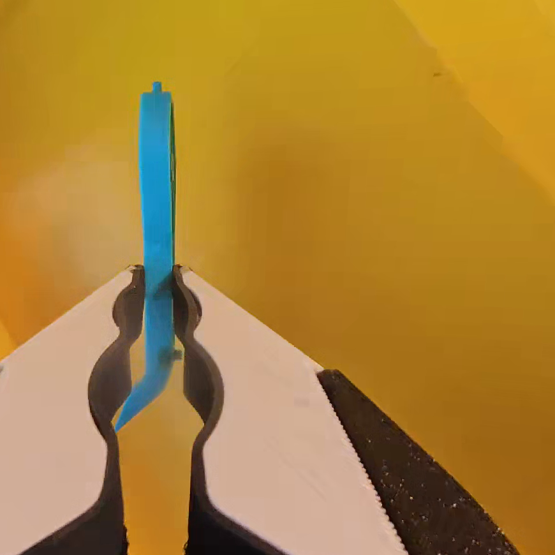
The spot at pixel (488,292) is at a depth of 17.0 centimeters.
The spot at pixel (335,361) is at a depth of 17.6 centimeters.
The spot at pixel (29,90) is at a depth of 19.8 centimeters.
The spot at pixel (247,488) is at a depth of 7.2 centimeters.
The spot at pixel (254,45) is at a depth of 18.3 centimeters.
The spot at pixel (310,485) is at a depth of 7.5 centimeters.
